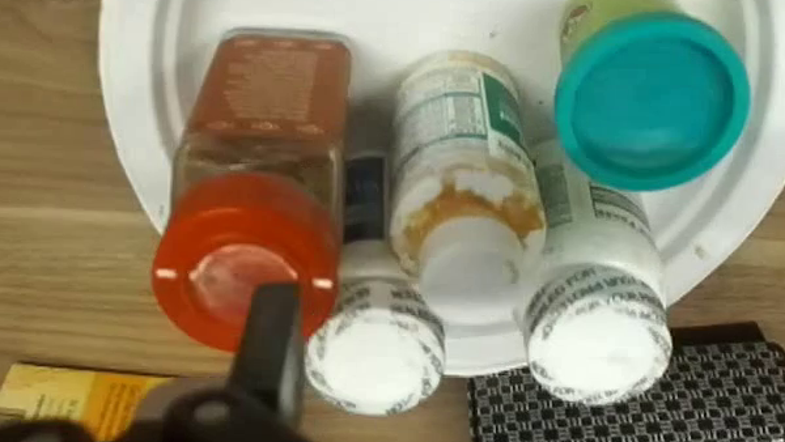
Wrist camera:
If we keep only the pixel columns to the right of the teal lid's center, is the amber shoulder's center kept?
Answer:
no
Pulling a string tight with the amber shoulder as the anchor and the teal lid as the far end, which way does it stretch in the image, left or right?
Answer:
right
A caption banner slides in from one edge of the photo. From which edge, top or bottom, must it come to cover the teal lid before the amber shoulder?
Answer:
top
